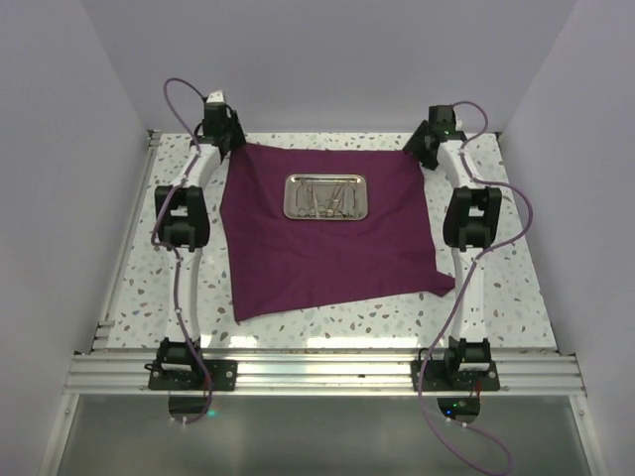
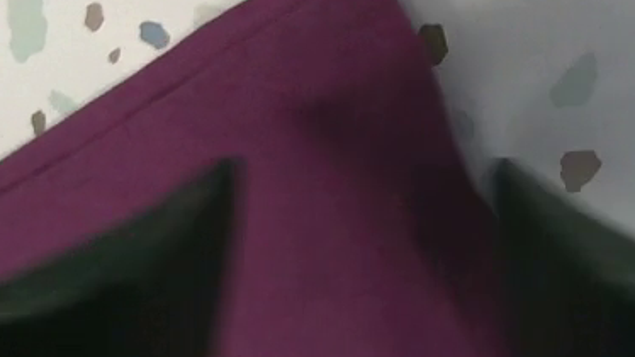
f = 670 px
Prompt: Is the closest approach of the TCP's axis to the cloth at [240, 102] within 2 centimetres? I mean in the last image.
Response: no

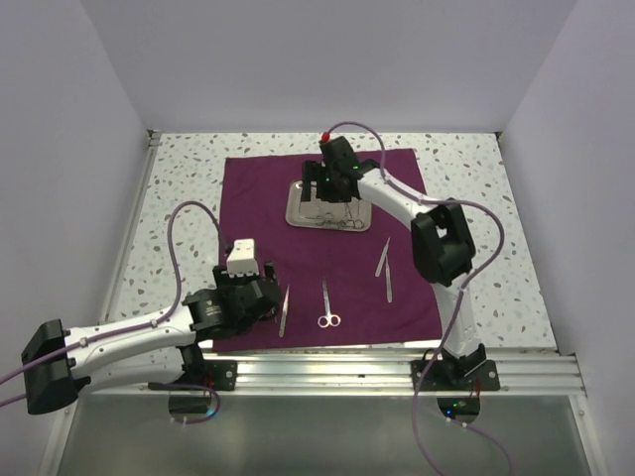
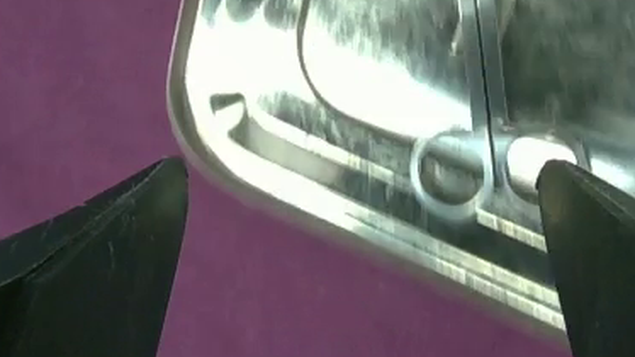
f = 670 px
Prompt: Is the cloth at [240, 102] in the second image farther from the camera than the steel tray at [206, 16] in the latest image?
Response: no

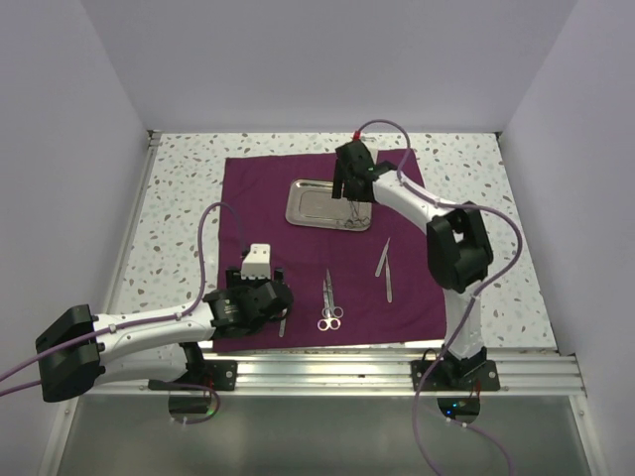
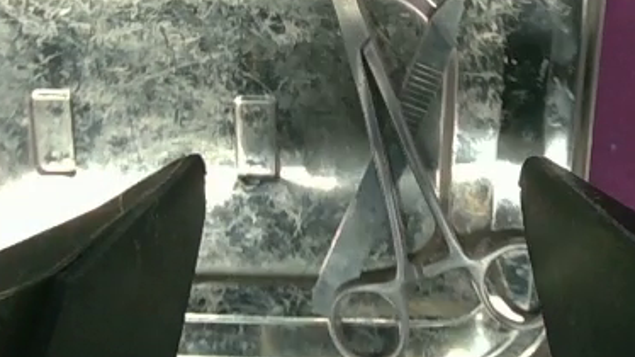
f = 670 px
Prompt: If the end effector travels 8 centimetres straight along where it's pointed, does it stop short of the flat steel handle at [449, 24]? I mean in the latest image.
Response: no

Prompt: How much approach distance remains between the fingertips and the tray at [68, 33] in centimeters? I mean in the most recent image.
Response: about 5.1 centimetres

